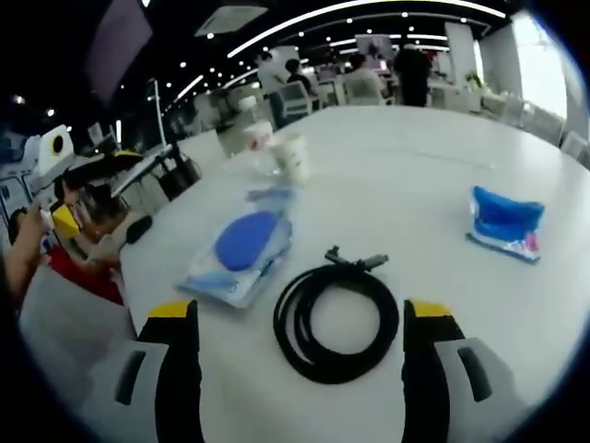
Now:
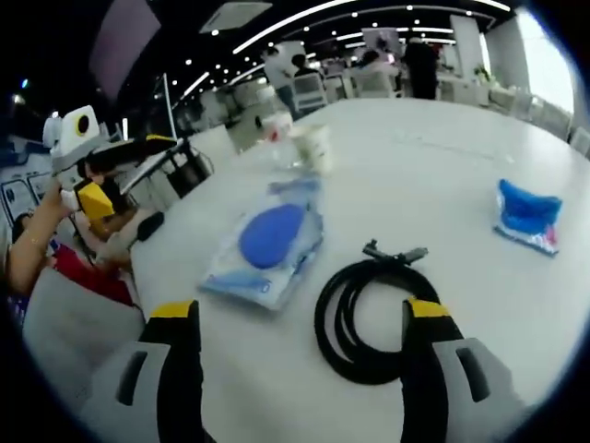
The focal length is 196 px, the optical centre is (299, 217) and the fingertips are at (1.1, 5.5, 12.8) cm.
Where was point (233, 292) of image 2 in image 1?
[206, 291]
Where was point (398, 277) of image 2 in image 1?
[357, 282]
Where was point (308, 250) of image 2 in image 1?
[275, 255]
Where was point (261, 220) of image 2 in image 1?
[237, 225]
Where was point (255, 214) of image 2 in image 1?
[232, 220]
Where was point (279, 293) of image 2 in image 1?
[244, 294]
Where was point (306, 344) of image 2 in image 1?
[270, 343]
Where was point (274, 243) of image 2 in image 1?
[247, 247]
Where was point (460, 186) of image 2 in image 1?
[435, 194]
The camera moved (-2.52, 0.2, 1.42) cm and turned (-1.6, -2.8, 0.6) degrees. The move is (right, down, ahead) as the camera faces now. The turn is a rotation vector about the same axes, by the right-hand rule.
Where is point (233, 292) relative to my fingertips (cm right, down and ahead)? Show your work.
Match in image 1: (206, 291)
Lens distortion: too large to triangulate
Depth by eye ≈ 16.3 cm
Right of the camera ≈ -6.0 cm
Down from the camera ≈ 6.8 cm
From the fingertips = (right, down, depth) − fingertips = (-6.0, 6.8, 16.3) − (1.1, 5.5, 12.8) = (-7.1, 1.3, 3.5) cm
Would the fingertips close on that exact spot? no
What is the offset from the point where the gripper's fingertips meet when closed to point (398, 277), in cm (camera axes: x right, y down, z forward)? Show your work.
Match in image 1: (357, 282)
Lens distortion: too large to triangulate
Depth by eye ≈ 15.2 cm
Right of the camera ≈ 8.8 cm
Down from the camera ≈ 5.3 cm
From the fingertips = (right, down, depth) − fingertips = (8.8, 5.3, 15.2) − (1.1, 5.5, 12.8) = (7.7, -0.2, 2.4) cm
Would the fingertips close on that exact spot? no
